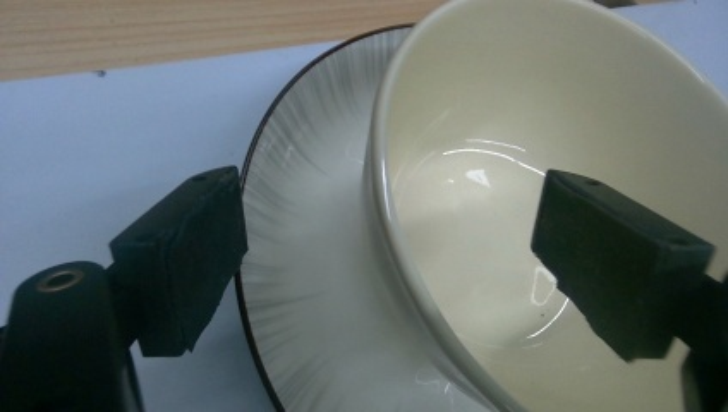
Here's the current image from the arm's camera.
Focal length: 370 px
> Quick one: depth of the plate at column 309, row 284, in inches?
4.9 in
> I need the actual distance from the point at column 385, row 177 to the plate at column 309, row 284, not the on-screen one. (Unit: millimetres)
61 mm
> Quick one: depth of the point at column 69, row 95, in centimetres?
13.7 cm
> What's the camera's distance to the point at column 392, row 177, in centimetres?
15.1 cm
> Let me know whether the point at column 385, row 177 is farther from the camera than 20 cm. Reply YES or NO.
NO
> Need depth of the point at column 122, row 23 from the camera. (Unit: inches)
6.9 in
